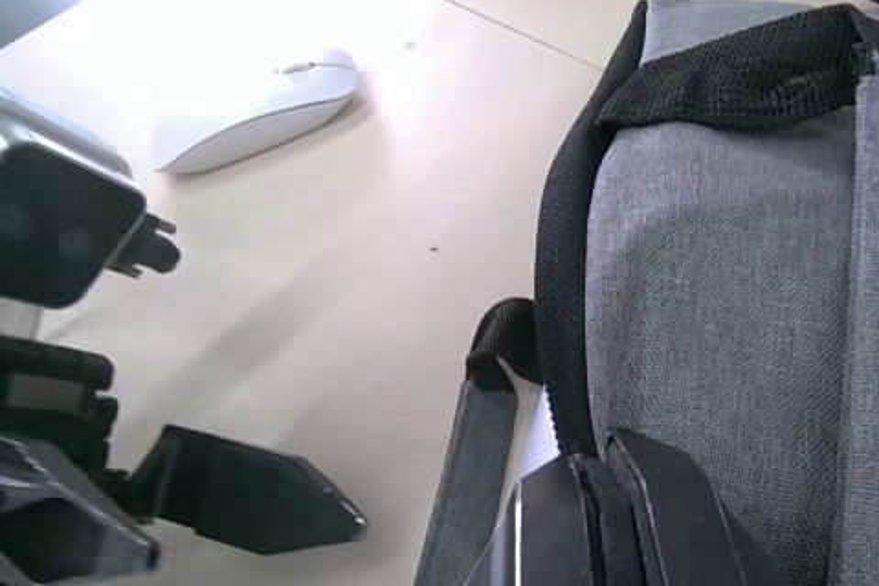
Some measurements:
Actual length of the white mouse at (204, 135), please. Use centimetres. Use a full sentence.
Measured along its longest side, the white mouse at (204, 135) is about 11.2 cm.
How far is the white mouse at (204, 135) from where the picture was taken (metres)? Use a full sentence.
The white mouse at (204, 135) lies at roughly 0.356 m from the camera.
